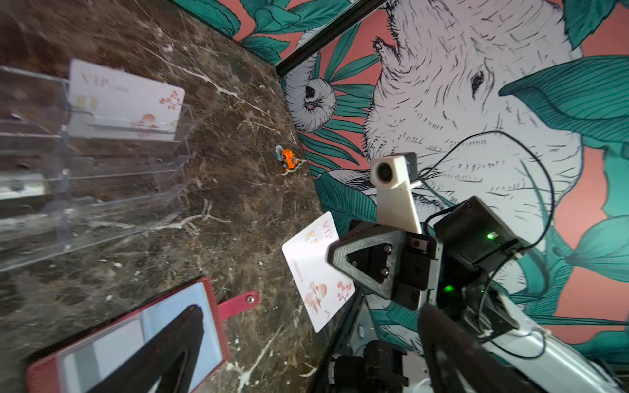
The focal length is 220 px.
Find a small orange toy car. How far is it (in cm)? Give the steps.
Position in the image: (285, 156)
Opposite edges: (276, 145), (294, 167)
Span in pixels = sqrt((294 - 276)**2 + (167 - 145)**2) = 28 px
True span ~ 7.0 cm
Depth = focal length * true span / span in pixels = 220 * 7.0 / 28 = 55.0 cm
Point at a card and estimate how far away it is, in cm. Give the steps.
Position in the image: (129, 101)
Opposite edges: (112, 138), (129, 73)
Span in pixels = sqrt((129 - 112)**2 + (138 - 73)**2) = 67 px
True span ~ 5.5 cm
Depth = focal length * true span / span in pixels = 220 * 5.5 / 67 = 18.1 cm
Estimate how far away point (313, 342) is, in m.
0.45
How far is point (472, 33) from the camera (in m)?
0.54
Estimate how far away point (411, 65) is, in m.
0.60
